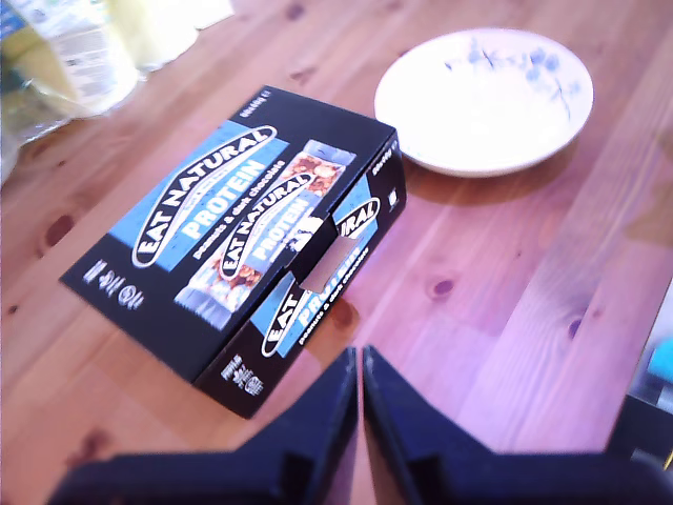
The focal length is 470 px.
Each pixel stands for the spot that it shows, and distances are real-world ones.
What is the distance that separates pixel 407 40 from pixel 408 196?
0.240m

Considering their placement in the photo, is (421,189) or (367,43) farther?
(367,43)

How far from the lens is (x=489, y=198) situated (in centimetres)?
42.1

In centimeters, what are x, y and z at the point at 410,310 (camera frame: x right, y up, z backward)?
(5.3, -4.1, -37.5)

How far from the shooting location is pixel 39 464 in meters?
0.366

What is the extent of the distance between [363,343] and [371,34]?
1.330 ft

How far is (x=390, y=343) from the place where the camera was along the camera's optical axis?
0.364 metres

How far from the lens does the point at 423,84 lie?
1.629 feet

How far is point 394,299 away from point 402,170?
106mm

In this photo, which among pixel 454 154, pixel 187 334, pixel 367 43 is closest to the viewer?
pixel 187 334

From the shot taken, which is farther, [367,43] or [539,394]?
[367,43]

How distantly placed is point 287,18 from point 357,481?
57.5cm

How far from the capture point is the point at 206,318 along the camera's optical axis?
299 mm

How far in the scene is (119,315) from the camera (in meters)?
0.312

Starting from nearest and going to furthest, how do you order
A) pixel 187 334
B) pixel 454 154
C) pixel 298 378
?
1. pixel 187 334
2. pixel 298 378
3. pixel 454 154

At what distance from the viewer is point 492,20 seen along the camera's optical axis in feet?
1.835

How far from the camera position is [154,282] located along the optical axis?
321 mm

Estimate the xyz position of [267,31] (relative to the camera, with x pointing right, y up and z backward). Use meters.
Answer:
(-0.100, 0.300, -0.631)

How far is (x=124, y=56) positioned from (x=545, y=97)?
0.483 metres

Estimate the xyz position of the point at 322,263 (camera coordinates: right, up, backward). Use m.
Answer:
(-0.015, -0.004, -0.339)

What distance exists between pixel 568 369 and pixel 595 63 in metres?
0.335

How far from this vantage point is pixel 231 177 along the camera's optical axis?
0.362m

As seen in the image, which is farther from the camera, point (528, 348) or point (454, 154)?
point (454, 154)
